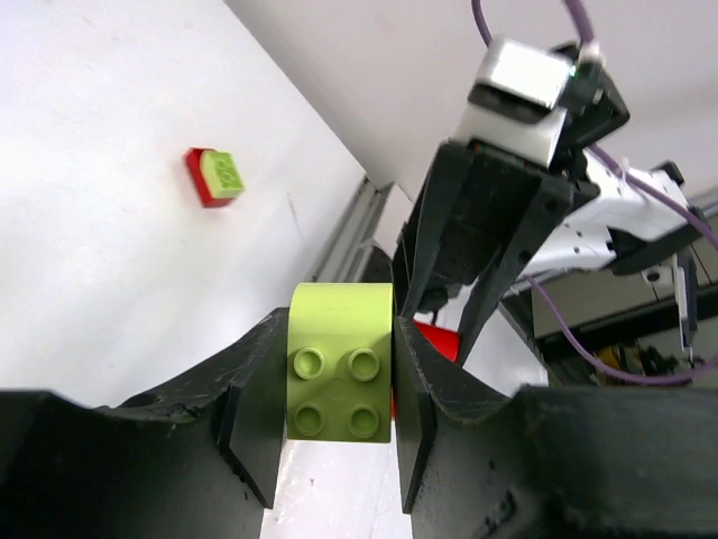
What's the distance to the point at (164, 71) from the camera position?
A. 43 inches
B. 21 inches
B
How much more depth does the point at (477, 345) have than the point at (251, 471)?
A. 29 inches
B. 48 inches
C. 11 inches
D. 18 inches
A
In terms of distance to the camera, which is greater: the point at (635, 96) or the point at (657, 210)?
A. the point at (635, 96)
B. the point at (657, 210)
A
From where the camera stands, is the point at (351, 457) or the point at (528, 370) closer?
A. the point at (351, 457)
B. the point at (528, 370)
A
